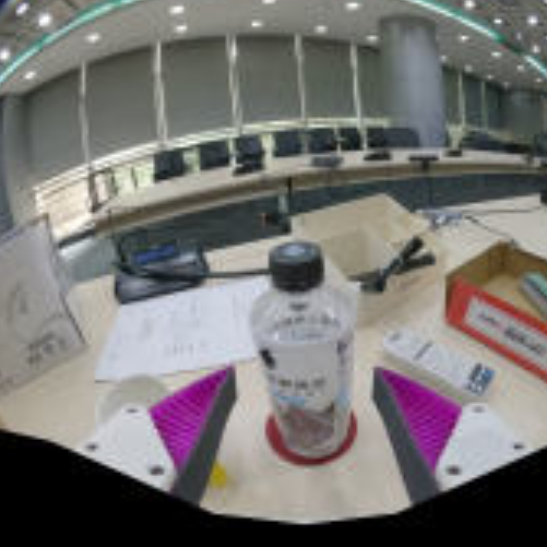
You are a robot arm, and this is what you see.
7 m: is pixel <302, 99> farther than that from the camera? True or false? Answer: False
How far is the pale table at <424, 312> from where the picture was taken, in metres? Answer: 0.38 m
From this vantage point, how far off is pixel <424, 96>, in metres? Answer: 3.22 m
In three-dimensional space, how far apart are pixel <486, 67> and the pale table at <424, 312>, in metres? Answer: 8.02 m
Is pixel <175, 352> located more distant from the camera compared to pixel <283, 204>? True or false? Answer: False
Distance from camera to pixel <486, 67> minus distance to pixel <447, 286>: what is it, in metres? Answer: 3.69 m
Using depth, how far is pixel <283, 204> from pixel <302, 99>, in metres? Answer: 3.86 m
Depth of pixel <394, 44> from the viewer, in metres? Answer: 3.00 m
